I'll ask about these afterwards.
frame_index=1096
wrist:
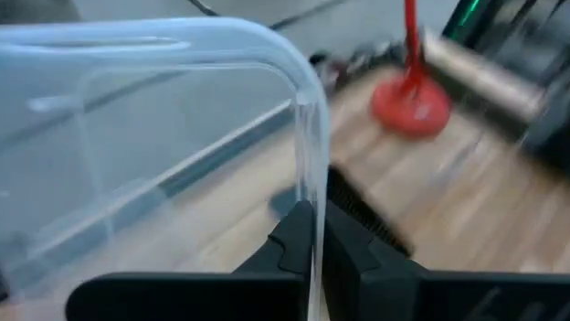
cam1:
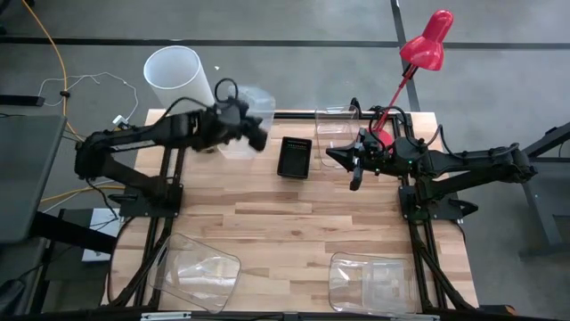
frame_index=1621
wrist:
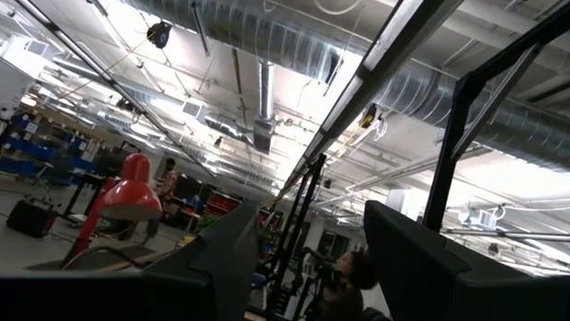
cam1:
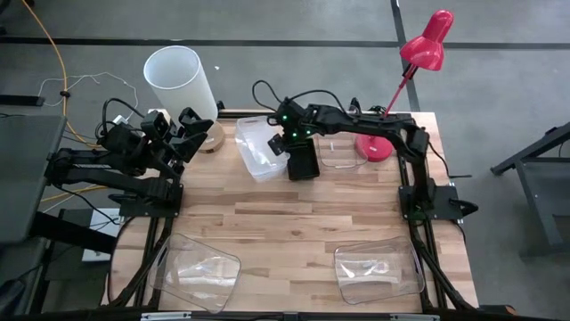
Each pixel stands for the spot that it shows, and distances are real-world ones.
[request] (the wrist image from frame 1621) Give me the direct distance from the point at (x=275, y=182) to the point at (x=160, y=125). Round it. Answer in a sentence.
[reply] Taking depth into account, the point at (x=275, y=182) and the point at (x=160, y=125) are 250 cm apart.
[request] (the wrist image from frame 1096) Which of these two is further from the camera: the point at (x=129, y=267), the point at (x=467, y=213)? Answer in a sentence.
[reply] Of the point at (x=129, y=267) and the point at (x=467, y=213), the one sitting further away is the point at (x=467, y=213).
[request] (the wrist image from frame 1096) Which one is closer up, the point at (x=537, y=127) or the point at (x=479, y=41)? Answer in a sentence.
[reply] Comparing the point at (x=537, y=127) and the point at (x=479, y=41), the smaller distance from the camera belongs to the point at (x=537, y=127).
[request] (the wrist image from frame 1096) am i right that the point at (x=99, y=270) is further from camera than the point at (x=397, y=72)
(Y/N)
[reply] N
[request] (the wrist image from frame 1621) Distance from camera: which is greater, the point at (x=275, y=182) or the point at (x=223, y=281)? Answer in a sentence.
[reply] From the camera's viewpoint, the farther of the point at (x=275, y=182) and the point at (x=223, y=281) is the point at (x=275, y=182).
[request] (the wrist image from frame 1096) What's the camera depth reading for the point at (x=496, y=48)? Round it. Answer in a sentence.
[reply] As far as I can tell, the point at (x=496, y=48) is 211 cm from the camera.
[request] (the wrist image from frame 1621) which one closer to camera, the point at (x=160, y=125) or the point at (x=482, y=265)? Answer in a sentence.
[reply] Looking at the point at (x=160, y=125) and the point at (x=482, y=265), the camera sits closer to the point at (x=482, y=265).
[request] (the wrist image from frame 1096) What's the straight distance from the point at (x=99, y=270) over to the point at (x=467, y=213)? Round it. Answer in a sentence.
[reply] The direct distance between the point at (x=99, y=270) and the point at (x=467, y=213) works out to 54 cm.
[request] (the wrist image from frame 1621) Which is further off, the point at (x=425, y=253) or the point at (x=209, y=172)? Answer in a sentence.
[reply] When the point at (x=425, y=253) and the point at (x=209, y=172) are compared by camera distance, the farther is the point at (x=209, y=172).
